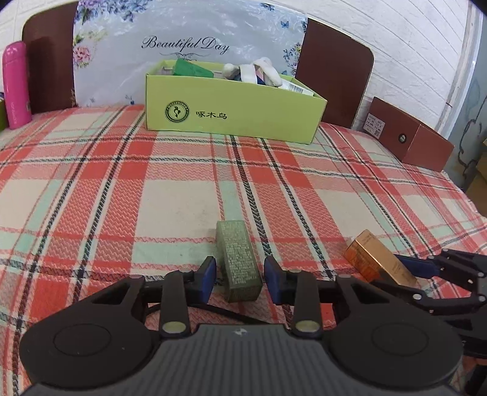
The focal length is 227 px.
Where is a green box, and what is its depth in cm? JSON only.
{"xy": [240, 262], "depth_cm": 14.1}
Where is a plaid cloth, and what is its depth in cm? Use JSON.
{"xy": [171, 195], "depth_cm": 21.9}
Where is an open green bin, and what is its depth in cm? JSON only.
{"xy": [231, 113], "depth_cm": 31.3}
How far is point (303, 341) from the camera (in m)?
0.054
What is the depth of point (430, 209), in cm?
32.7
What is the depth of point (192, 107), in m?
0.297
